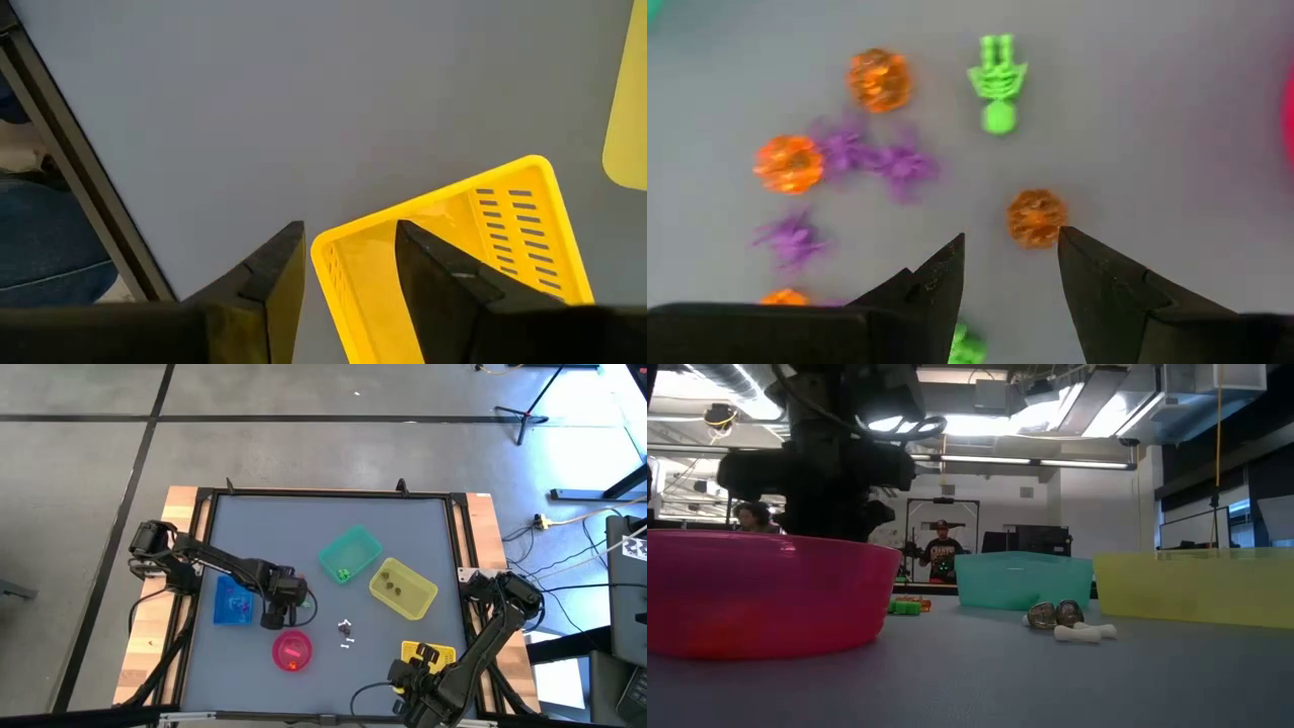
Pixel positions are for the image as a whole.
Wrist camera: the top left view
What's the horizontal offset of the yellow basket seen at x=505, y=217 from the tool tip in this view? right 8.9 centimetres
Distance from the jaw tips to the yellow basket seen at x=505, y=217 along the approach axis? 6.3 centimetres
